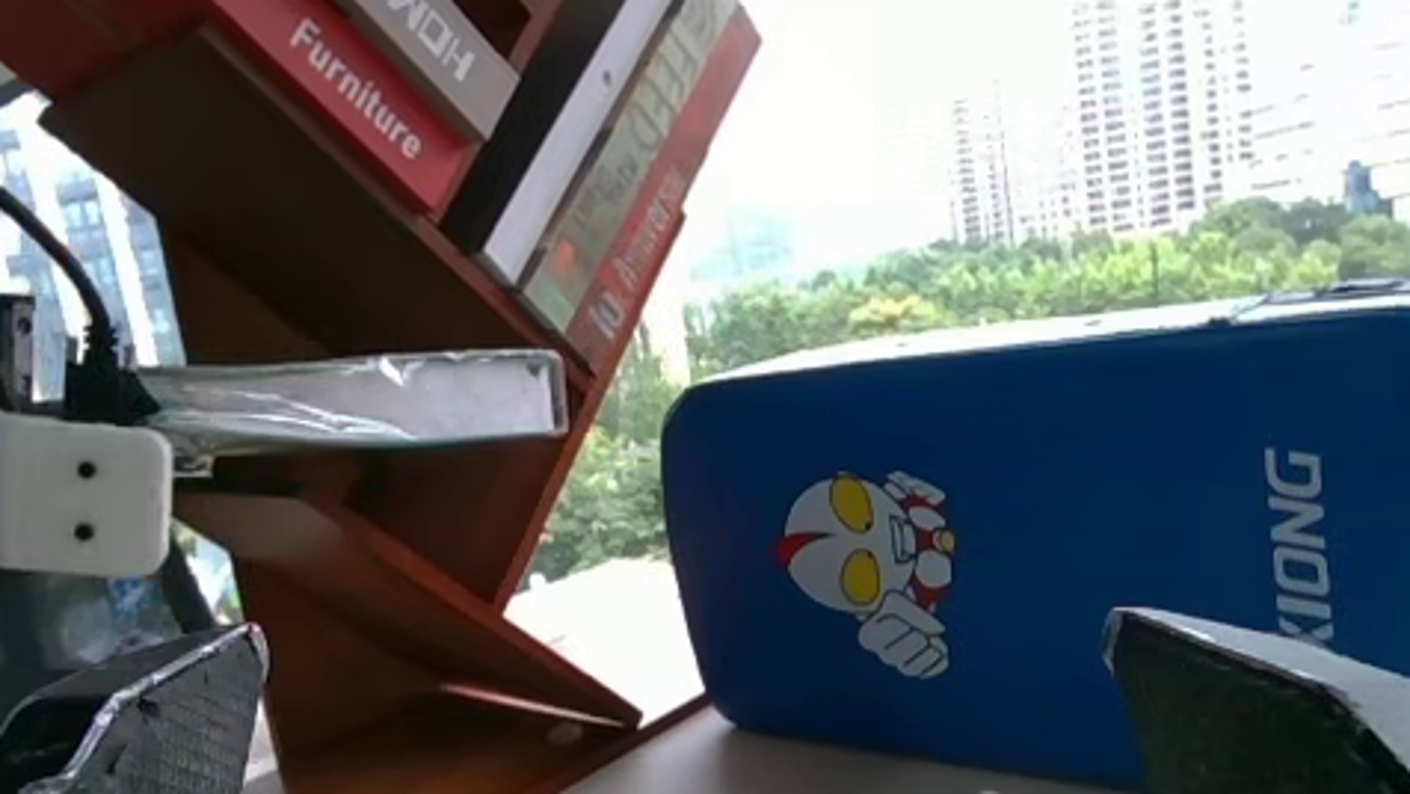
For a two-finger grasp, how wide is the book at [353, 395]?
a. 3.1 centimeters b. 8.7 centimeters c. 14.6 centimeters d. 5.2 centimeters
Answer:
a
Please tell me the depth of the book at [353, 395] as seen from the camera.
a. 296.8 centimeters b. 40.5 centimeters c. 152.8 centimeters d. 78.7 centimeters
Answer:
b
